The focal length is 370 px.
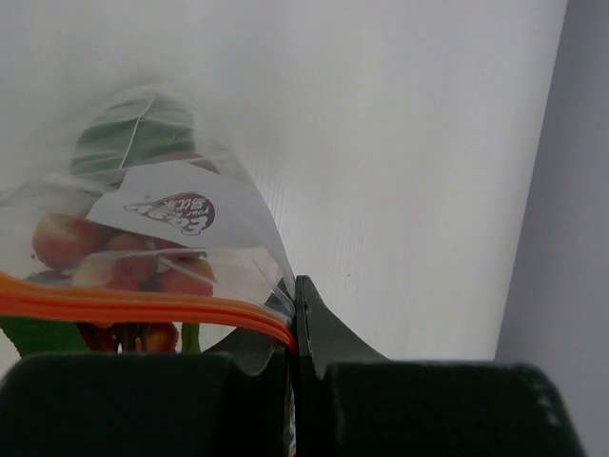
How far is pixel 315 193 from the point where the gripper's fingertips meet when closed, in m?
0.233

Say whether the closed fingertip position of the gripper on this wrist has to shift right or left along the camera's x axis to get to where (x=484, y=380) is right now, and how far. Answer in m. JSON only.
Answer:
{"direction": "right", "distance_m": 0.019}

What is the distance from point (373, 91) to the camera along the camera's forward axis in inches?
15.01

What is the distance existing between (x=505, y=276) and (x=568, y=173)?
6.01 inches

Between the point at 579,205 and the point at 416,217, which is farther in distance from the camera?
the point at 579,205

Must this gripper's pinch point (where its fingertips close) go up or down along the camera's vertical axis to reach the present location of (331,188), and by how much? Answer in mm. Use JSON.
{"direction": "up", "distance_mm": 65}

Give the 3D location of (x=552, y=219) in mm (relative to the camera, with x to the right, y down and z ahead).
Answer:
(325, -16, 483)

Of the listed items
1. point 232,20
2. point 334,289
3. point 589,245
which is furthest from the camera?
point 589,245

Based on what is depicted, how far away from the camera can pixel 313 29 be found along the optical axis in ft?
1.145

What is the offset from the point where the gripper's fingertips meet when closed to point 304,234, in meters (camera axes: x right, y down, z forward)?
(0.004, -0.017, 0.228)

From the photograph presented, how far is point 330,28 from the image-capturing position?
35.5 centimetres

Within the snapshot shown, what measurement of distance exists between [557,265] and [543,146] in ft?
0.509

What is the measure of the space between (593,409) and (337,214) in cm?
37.9

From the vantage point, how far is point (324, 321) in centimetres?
9.8

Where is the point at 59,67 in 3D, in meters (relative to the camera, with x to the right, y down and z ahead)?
(-0.188, -0.126, 0.282)

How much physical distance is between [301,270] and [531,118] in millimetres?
354

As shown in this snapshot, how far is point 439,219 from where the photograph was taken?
1.431 feet

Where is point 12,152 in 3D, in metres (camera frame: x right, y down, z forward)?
(-0.221, -0.060, 0.280)

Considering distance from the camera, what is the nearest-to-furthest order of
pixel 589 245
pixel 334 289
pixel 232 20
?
pixel 232 20, pixel 334 289, pixel 589 245

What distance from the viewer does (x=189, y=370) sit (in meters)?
0.032

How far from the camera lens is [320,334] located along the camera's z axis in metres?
0.089

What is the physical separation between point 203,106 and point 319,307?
26.8 centimetres

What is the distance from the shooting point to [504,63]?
0.438 m

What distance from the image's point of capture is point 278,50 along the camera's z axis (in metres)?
0.340

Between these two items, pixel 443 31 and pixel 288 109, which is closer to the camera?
pixel 288 109

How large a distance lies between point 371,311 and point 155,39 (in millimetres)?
339

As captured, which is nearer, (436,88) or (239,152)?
(239,152)
